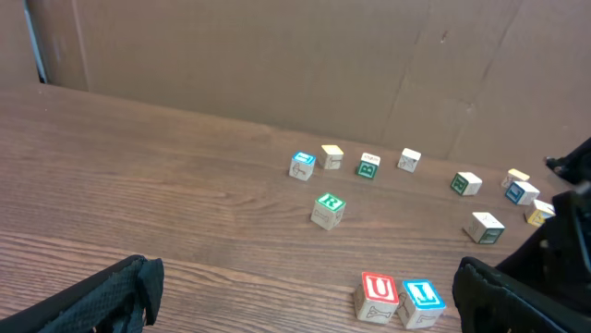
To stop the blue-lettered cube seen at (x=302, y=160) from being pushed sideways into the blue-edged cube seen at (x=522, y=193), which side of the blue-lettered cube seen at (x=302, y=160) should a stopper go on, left or right, as the camera sees it? Right.
For someone opposite the camera, to bring the pale cube seen at (x=485, y=229) closer to the blue-lettered cube seen at (x=302, y=160), should I say move it to your right or left? Right.
Were the blue-edged cube seen at (x=522, y=193) exchanged with an item placed at the very middle of the picture, in which direction, right or left, would the item be carried? Right.
After turning this image 90 degrees to the right, is the pale cube seen at (x=485, y=229) in the bottom or top half? Bottom.
